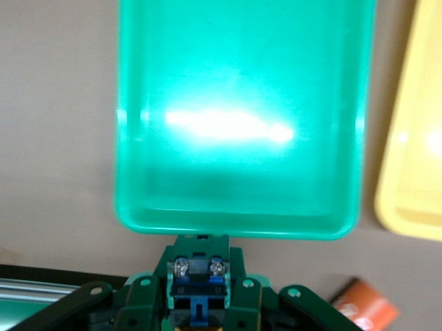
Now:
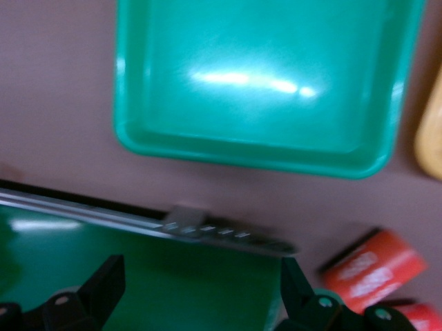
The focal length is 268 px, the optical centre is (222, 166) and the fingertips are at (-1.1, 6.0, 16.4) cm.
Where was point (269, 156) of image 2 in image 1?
[257, 225]
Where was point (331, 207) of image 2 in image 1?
[314, 263]
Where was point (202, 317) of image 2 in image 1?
out of view
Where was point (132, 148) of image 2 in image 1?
[133, 228]
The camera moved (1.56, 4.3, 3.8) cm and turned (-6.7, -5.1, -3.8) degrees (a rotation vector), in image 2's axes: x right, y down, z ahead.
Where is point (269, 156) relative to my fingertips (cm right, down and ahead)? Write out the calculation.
Same point in image 1: (257, 225)
Lens distortion: small
Corrected for the turn = (257, 225) rotated by (6.7, 5.1, 3.8) degrees = (278, 196)
Parallax in y = 196 - 156 = 40 px
Pixels from centre = 196 - 166 = 30 px
Depth = (focal length * move down - pixels from centre * move ahead) / parallax = (268 * 4.3 - 30 * 3.8) / 40 = (1152.4 - 114) / 40 = 1038.4 / 40 = 26.0 cm
Right of the camera = (x - centre x) * depth / focal length = (269 - 222) * 26.0 / 268 = 4.6 cm
Down from the camera = (y - centre y) * depth / focal length = (156 - 166) * 26.0 / 268 = -1.0 cm
From the fingertips = (right, down, depth) - fingertips = (4.6, -1.0, 26.0) - (-1.1, 6.0, 16.4) = (5.7, -7.0, 9.6) cm
Between the fingers? no
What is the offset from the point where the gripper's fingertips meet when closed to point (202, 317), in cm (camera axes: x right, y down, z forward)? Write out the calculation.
Same point in image 1: out of view, so can't triangulate
Depth: about 22.7 cm
Right of the camera = (x - centre x) * depth / focal length = (202 - 222) * 22.7 / 268 = -1.7 cm
Down from the camera = (y - centre y) * depth / focal length = (317 - 166) * 22.7 / 268 = 12.8 cm
From the fingertips = (right, down, depth) - fingertips = (-1.7, 12.8, 22.7) - (-1.1, 6.0, 16.4) = (-0.6, 6.8, 6.3) cm
Between the fingers? no
